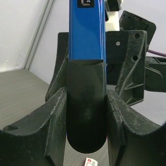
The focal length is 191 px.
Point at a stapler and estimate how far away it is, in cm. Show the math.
Position in the image: (87, 16)
Edges: (68, 58), (105, 58)
Apparent span = 105 - 68 = 37 px
True span ≈ 2.6 cm
Distance from the camera = focal length · true span / apparent span = 191 · 2.6 / 37 = 13.4 cm
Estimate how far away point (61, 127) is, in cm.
11.1
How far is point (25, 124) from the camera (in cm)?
7.7
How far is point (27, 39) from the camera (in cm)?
91.3
